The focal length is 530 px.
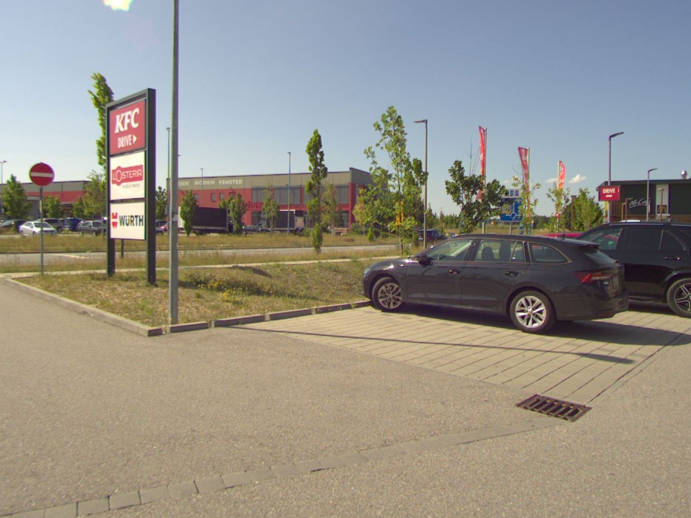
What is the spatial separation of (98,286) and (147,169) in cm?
279

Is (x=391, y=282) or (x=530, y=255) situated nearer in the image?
(x=530, y=255)

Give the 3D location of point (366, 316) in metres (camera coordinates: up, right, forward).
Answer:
(-0.94, 0.36, 9.12)

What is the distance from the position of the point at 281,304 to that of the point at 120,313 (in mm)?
2939

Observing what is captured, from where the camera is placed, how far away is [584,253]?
811 cm

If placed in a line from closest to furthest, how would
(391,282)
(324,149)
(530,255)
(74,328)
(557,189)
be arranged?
(74,328), (530,255), (391,282), (324,149), (557,189)

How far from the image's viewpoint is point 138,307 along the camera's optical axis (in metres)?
9.11

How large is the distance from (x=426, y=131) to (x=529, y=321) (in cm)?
2113

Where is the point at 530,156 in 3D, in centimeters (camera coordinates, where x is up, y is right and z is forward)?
(570, 1067, 3108)

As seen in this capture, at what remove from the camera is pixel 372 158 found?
18367 mm

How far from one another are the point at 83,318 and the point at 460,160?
1748cm

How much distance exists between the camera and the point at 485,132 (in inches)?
1000

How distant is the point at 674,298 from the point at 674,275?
0.42m

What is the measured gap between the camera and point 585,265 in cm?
794

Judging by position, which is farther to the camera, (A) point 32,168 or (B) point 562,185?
(B) point 562,185

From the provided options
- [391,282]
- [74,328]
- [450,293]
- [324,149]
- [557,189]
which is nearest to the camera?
[74,328]

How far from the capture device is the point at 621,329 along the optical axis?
8.72 meters

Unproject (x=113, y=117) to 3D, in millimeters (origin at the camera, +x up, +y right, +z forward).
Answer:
(3465, -5891, 13020)

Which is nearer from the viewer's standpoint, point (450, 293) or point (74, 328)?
point (74, 328)

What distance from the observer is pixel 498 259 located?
28.4 feet

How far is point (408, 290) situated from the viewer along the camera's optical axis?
9.60 meters

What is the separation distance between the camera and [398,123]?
60.4 ft

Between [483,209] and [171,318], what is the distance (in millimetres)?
17653
